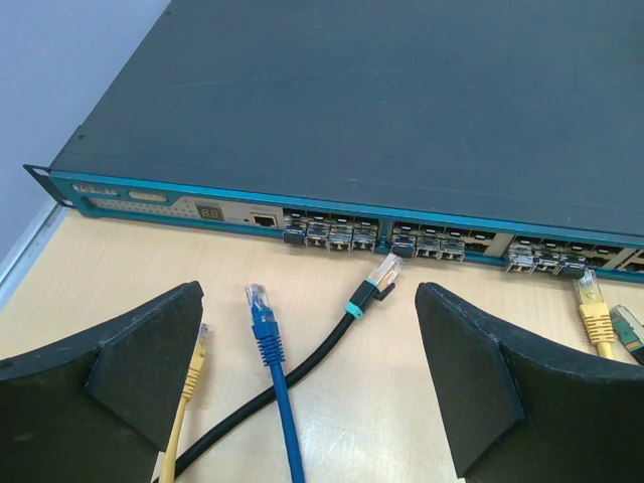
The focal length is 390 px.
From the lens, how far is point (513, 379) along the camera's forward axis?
7.6cm

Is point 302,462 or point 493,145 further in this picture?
point 493,145

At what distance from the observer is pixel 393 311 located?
0.229 m

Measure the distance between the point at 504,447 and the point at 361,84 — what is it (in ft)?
0.811

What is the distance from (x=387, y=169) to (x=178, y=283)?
145mm

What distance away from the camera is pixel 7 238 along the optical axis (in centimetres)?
29.6

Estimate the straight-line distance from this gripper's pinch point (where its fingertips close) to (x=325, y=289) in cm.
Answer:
8.9

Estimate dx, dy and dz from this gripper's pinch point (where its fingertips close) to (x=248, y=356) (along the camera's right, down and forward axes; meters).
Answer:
(-0.037, 0.044, 0.068)

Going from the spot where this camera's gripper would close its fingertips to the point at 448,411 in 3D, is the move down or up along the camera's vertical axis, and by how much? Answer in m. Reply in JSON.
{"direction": "down", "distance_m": 0.033}

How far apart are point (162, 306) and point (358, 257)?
149 mm

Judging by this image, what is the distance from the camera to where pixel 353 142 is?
24.4 cm

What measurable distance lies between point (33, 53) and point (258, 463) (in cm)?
33.9

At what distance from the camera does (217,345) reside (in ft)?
0.726

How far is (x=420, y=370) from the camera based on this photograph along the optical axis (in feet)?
0.691

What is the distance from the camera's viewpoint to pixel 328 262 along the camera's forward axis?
248mm

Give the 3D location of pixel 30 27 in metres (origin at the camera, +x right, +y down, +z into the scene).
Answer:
(-0.224, -0.167, 0.297)

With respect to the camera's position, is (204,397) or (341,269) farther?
(341,269)

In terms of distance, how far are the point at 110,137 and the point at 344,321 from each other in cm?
19.1

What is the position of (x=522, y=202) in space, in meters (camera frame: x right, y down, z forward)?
(0.109, -0.024, 0.215)

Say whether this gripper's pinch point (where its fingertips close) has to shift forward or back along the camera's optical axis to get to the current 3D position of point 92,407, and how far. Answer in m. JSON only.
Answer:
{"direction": "back", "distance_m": 0.068}

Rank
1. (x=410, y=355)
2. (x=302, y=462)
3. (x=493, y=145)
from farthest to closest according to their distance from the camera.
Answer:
(x=493, y=145), (x=410, y=355), (x=302, y=462)

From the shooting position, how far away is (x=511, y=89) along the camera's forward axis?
266 mm

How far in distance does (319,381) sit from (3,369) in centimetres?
15.7

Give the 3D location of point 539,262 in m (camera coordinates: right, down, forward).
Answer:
(0.121, 0.008, 0.221)

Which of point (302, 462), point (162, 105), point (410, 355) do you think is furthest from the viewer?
point (162, 105)

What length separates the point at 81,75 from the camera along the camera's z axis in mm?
347

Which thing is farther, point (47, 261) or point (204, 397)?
point (47, 261)
